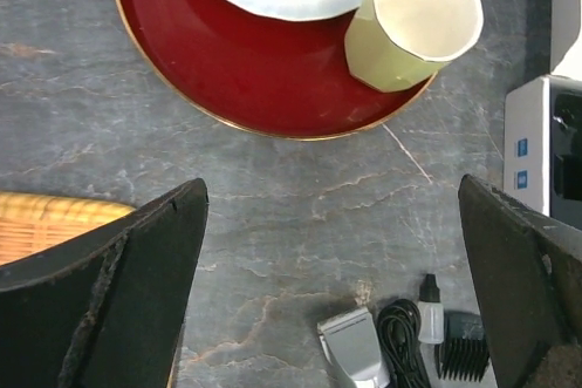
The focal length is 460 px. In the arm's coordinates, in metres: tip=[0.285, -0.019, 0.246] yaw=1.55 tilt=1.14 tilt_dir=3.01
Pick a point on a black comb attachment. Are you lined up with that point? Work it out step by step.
Black comb attachment: pixel (463, 356)
Where the gripper would land, going straight down: (268, 226)
Gap right in the picture ~ 0.162 m
Gap up in the picture ~ -0.106 m
Picture right, in the arm's axes = (cos(yaw), sin(yaw)) = (cos(1.55), sin(1.55)) = (0.021, 1.000)
Picture up, in the arm's axes = (-sin(yaw), cos(yaw)) = (-1.000, 0.021)
Move = gap right * picture right + gap up * picture up = 0.162 * (0.021, 1.000) + (-0.106) * (-1.000, 0.021) = (0.109, 0.160) m
New position = tip + move = (0.285, -0.019) + (0.109, 0.160) = (0.394, 0.141) m
Distance to move = sqrt(0.109**2 + 0.160**2) = 0.194 m
Lined up (within 0.02 m)? 0.194 >= 0.02, so no
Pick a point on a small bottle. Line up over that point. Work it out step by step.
Small bottle: pixel (431, 307)
Where the gripper would land, going straight down: (268, 226)
Gap right in the picture ~ 0.132 m
Gap up in the picture ~ -0.064 m
Picture right, in the arm's axes = (cos(yaw), sin(yaw)) = (cos(1.55), sin(1.55)) = (0.021, 1.000)
Picture up, in the arm's axes = (-sin(yaw), cos(yaw)) = (-1.000, 0.021)
Move = gap right * picture right + gap up * picture up = 0.132 * (0.021, 1.000) + (-0.064) * (-1.000, 0.021) = (0.067, 0.131) m
New position = tip + move = (0.285, -0.019) + (0.067, 0.131) = (0.352, 0.112) m
Distance to move = sqrt(0.067**2 + 0.131**2) = 0.147 m
Lined up before moving (within 0.02 m)? 0.147 >= 0.02, so no
